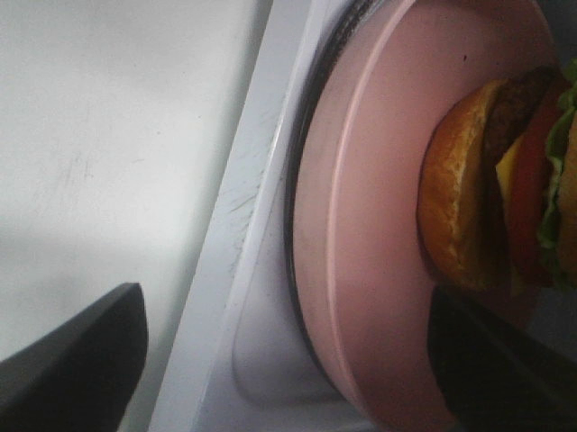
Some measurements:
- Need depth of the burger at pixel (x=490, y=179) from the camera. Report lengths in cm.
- 20.2 cm, roughly.
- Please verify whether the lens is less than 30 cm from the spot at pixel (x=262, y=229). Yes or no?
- yes
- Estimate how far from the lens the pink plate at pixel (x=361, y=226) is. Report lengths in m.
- Roughly 0.203 m.
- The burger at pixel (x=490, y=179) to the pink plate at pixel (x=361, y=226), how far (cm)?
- That's roughly 6.1 cm.
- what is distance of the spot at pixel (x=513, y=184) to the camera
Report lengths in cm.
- The camera is 18.8 cm from the spot at pixel (x=513, y=184).
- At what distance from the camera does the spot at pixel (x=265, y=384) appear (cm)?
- That's 18.9 cm.
